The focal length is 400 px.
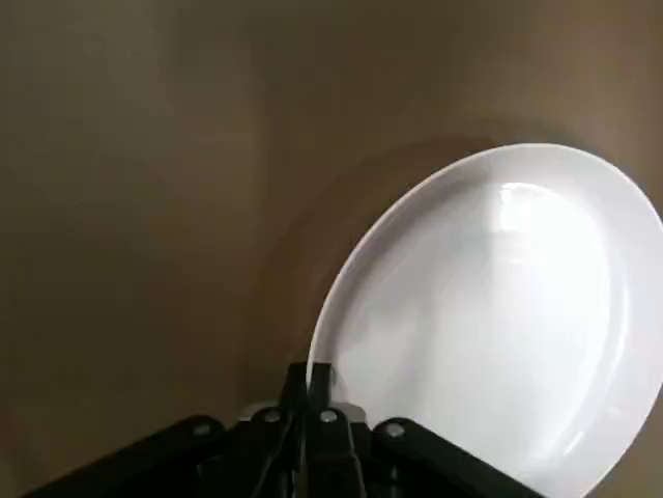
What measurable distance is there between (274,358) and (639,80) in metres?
0.203

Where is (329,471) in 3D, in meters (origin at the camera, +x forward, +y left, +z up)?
(0.079, 0.001, -0.043)

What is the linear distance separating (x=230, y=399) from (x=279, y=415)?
0.184ft

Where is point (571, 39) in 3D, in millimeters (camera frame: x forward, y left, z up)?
(168, -100, 90)

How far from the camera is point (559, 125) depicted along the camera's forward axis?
0.572 ft

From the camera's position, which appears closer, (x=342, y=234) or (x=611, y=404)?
(x=342, y=234)

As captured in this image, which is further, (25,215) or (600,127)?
(600,127)

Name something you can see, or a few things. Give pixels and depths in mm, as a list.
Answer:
- plate [487,322]: 169 mm

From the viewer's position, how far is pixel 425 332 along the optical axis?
161 millimetres

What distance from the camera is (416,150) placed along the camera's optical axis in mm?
159

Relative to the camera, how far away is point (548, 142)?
174 millimetres

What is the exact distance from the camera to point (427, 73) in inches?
6.05

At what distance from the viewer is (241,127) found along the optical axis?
0.460ft

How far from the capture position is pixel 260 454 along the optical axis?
0.288 feet

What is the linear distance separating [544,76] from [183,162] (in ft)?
0.491

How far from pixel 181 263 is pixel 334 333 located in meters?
0.061

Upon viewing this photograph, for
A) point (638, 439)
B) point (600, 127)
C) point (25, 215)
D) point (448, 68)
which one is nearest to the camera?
point (25, 215)

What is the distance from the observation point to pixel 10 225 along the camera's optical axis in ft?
0.417
